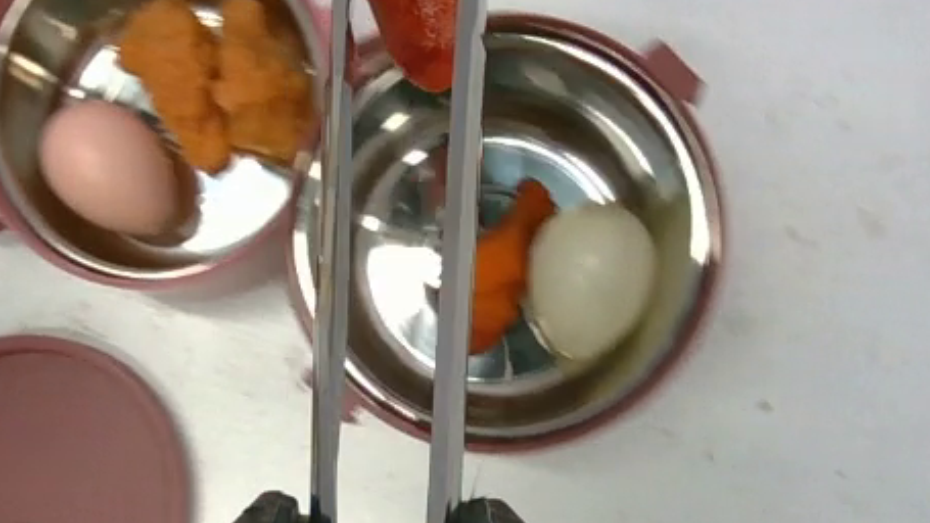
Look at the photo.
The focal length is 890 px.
How much jaw opening does the egg seen at (105, 154) require? (in mm)
64

